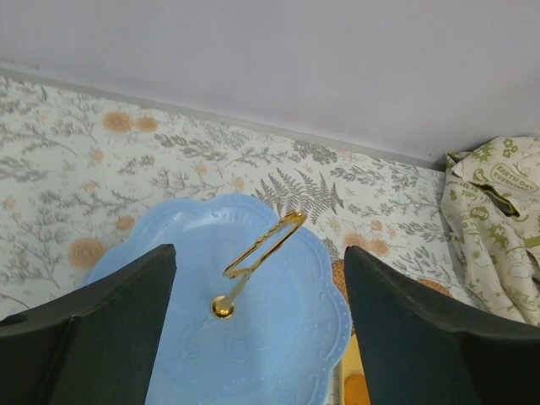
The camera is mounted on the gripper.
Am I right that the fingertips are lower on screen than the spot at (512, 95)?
yes
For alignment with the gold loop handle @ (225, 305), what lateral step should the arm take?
2.2 centimeters left
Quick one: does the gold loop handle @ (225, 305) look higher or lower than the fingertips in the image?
lower
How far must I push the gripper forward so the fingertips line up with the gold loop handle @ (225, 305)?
1.5 centimeters
